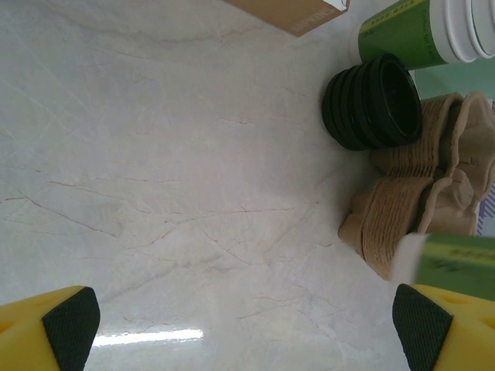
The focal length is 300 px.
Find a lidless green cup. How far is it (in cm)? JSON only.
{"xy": [410, 30], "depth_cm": 29.2}
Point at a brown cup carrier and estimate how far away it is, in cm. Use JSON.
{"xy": [431, 188], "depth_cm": 28.8}
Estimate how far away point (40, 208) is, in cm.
18.9
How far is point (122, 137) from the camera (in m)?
0.216
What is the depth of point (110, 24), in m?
0.209
